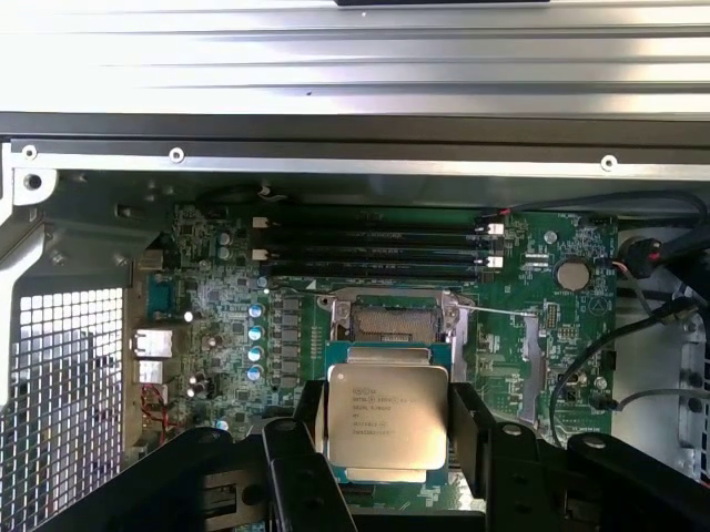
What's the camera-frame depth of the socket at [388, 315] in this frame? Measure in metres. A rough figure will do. Approximately 0.29 meters
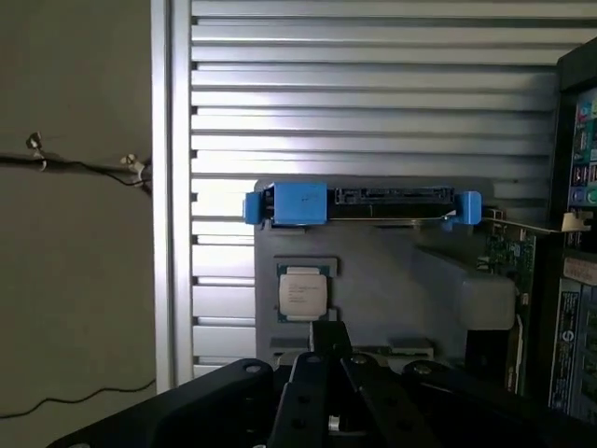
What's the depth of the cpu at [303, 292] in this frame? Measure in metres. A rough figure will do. Approximately 0.32 meters
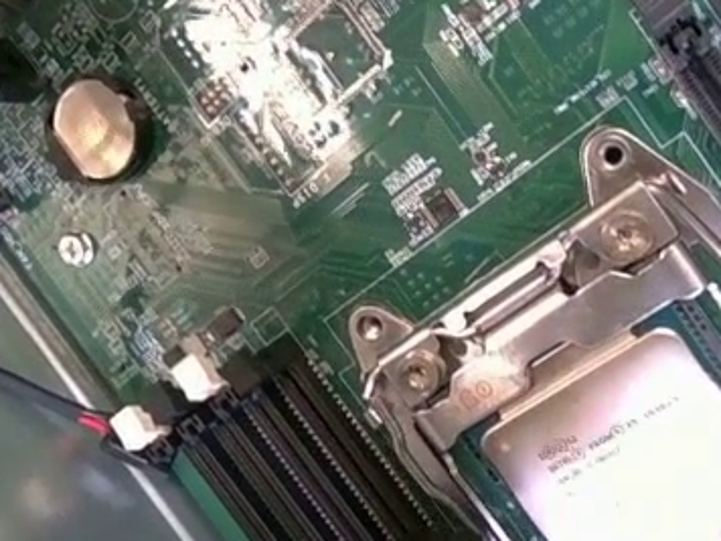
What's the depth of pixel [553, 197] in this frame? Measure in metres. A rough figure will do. Approximately 0.15 meters
